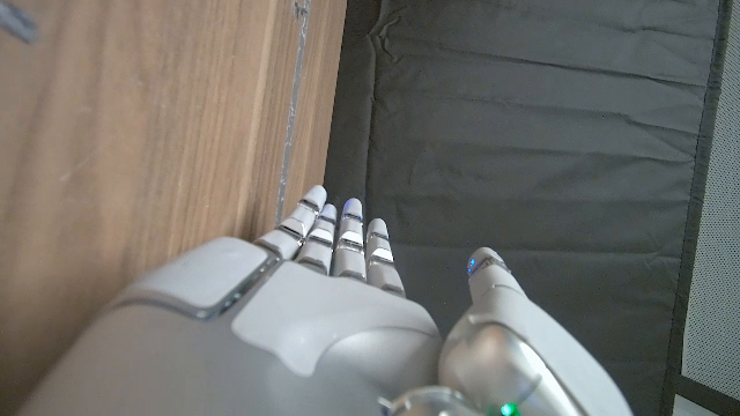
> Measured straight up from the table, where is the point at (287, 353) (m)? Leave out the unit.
0.069
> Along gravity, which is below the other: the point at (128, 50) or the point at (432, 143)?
point at (128, 50)
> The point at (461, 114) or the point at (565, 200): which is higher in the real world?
point at (565, 200)
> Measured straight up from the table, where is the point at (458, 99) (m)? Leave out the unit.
0.253
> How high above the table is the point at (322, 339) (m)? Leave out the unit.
0.076
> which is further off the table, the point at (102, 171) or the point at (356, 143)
point at (356, 143)
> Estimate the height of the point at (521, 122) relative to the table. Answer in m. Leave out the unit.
0.395
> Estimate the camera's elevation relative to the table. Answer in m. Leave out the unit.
0.081
